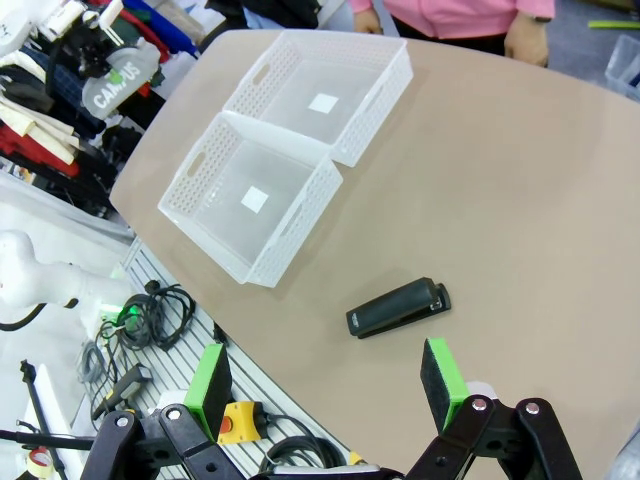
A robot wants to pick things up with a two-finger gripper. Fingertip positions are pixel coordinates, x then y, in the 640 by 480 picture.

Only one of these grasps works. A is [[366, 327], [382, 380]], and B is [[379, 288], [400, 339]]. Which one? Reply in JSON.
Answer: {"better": "B", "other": "finger_hits_object"}

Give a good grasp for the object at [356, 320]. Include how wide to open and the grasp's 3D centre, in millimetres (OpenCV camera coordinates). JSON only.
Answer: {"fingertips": [[388, 280], [406, 340]], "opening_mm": 76, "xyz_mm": [89, 71, 408]}

